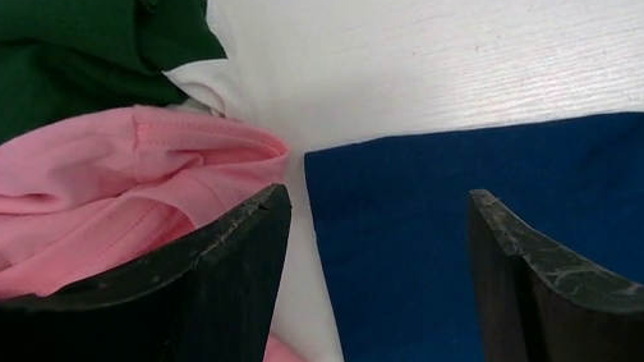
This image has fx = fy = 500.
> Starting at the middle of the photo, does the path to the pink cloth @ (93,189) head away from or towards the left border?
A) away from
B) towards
B)
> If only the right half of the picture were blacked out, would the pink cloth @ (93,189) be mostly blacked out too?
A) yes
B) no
B)
